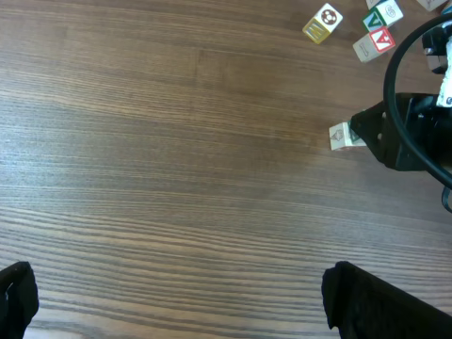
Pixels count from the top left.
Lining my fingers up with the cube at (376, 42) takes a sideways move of 24.6 centimetres right.
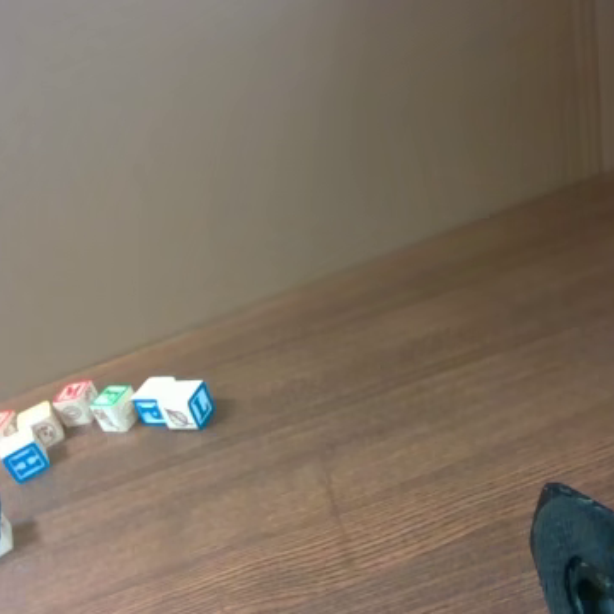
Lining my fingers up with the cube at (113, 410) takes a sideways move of 13.5 centimetres left.
